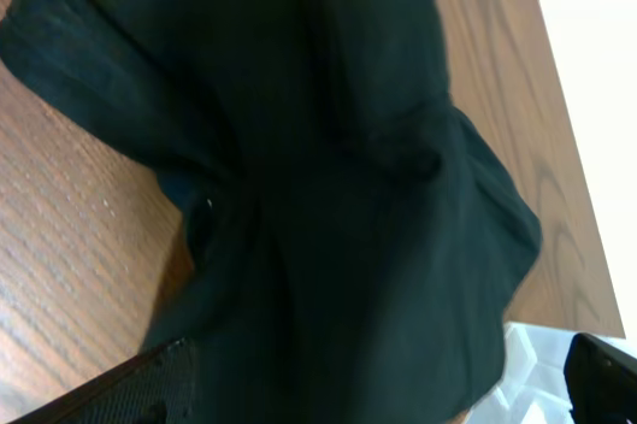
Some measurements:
The black garment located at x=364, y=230 lies roughly 84 mm from the fingertips.
